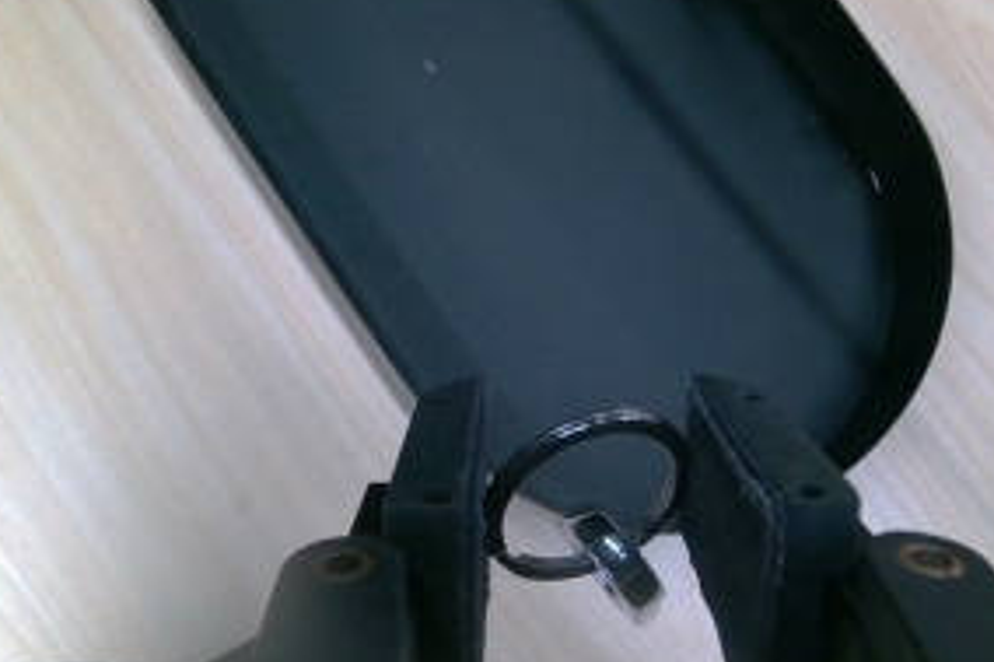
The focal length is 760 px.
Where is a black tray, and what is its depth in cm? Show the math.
Position in the image: (600, 169)
Opposite edges: (302, 220), (946, 220)
Size in the image = 946 - 302 = 644 px
Physical size: about 18.2 cm
Distance = focal length * physical size / size in the image = 760 * 18.2 / 644 = 21.5 cm
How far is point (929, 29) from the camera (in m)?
0.240
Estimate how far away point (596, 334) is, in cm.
22.7
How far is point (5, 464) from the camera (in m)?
0.219
